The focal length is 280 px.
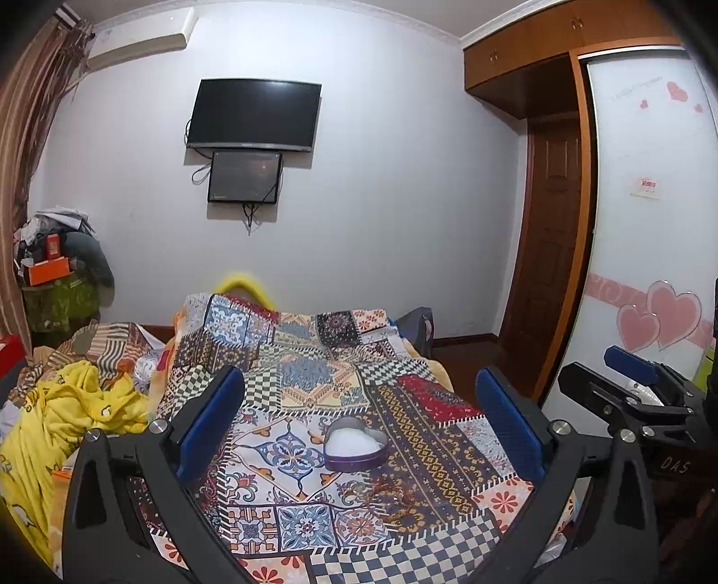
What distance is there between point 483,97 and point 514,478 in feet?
7.657

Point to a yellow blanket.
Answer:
[58, 418]

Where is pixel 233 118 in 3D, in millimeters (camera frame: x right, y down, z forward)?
(-693, -934, 1182)

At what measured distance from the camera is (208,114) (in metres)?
1.123

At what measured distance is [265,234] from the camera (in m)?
1.497

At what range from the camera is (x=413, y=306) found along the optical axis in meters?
1.937

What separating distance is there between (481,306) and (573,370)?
224.9 centimetres

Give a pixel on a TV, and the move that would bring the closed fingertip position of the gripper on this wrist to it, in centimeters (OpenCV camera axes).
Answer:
(253, 114), offset (-58.5, -99.4, 108.1)

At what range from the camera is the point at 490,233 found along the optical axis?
1.995 meters

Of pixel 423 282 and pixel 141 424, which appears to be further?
pixel 423 282

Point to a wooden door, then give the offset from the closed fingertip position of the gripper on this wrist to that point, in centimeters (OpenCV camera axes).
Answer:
(547, 242), offset (140.9, -38.8, 158.1)

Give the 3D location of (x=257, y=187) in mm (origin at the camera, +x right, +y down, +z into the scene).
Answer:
(-551, -552, 1341)

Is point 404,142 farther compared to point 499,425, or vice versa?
point 404,142

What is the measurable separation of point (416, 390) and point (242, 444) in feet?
1.201

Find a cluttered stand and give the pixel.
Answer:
(54, 287)

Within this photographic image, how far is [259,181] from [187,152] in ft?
1.654

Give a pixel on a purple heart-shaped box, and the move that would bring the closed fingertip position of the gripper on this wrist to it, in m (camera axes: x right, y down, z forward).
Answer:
(355,447), offset (-0.007, 0.201, 0.236)

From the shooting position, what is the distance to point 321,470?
0.334 metres

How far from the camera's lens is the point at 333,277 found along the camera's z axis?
1693 millimetres

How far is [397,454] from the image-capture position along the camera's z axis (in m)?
0.370

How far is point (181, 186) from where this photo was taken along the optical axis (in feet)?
4.110

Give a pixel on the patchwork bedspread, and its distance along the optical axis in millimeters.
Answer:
(314, 382), 534 millimeters

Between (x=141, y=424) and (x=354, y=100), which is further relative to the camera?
(x=354, y=100)
